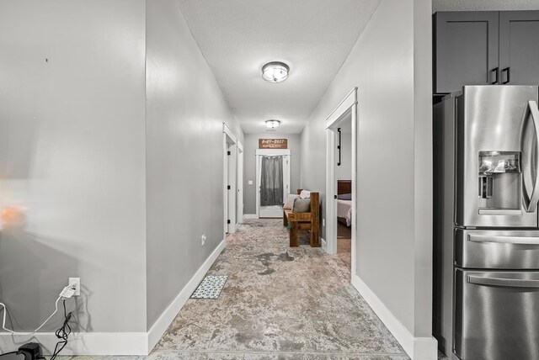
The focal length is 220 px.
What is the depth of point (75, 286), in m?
1.405
